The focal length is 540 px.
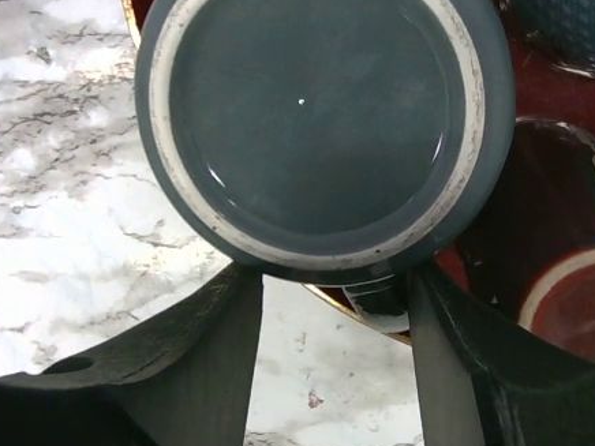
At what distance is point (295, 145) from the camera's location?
11.2 centimetres

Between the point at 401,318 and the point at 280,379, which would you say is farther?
the point at 280,379

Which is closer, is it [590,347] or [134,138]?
[590,347]

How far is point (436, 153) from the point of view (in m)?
0.11

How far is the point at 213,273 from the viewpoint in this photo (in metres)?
0.23

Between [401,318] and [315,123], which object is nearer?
[315,123]

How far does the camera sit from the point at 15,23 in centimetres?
21.8

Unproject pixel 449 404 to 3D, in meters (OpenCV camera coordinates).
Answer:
(0.023, 0.027, 0.080)

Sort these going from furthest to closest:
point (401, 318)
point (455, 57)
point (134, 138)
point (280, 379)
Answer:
point (280, 379)
point (134, 138)
point (401, 318)
point (455, 57)

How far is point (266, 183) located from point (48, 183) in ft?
0.52

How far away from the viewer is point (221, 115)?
4.47 inches

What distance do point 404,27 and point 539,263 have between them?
0.06 m

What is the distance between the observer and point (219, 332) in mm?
103

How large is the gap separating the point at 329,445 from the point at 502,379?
20.7cm

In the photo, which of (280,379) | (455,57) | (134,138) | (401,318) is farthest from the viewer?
(280,379)

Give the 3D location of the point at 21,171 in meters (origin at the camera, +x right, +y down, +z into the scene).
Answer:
(-0.117, -0.022, 0.240)

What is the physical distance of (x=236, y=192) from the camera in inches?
4.71

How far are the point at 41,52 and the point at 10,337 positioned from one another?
0.14 m

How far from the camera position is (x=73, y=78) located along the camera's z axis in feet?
0.72

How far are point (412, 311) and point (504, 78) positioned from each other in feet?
0.20

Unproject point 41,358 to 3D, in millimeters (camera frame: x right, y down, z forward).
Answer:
(-121, 64, 271)

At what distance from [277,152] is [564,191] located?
0.232 ft

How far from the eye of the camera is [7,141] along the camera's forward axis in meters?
0.24
